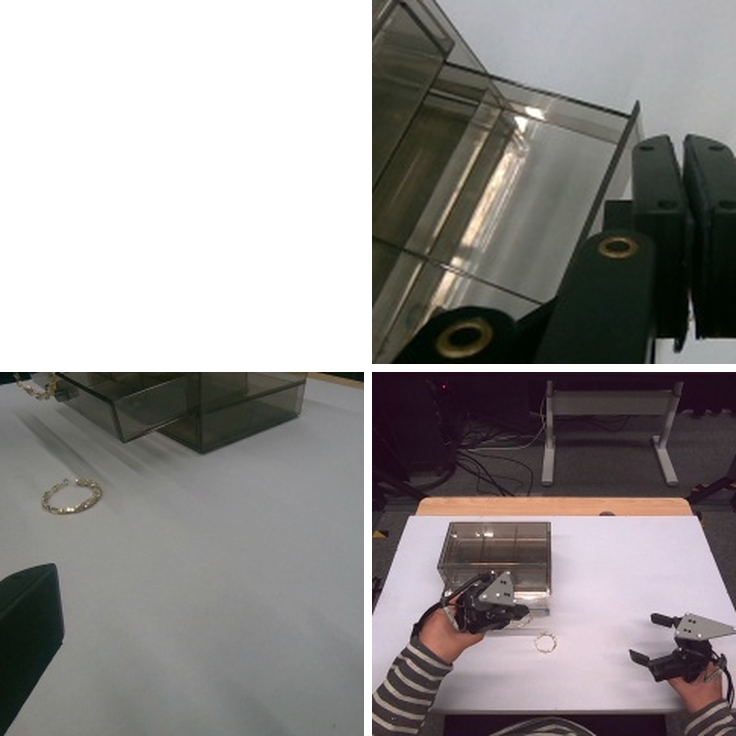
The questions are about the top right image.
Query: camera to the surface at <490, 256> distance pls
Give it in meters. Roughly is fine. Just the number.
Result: 0.23
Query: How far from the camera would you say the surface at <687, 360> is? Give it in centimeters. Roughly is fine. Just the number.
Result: 18
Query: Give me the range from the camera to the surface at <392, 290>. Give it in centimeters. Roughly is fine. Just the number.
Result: 20
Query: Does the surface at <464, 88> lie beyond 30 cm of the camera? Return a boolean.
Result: False
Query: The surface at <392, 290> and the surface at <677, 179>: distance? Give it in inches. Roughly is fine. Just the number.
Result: 6
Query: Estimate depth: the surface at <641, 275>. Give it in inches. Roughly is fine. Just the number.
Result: 3
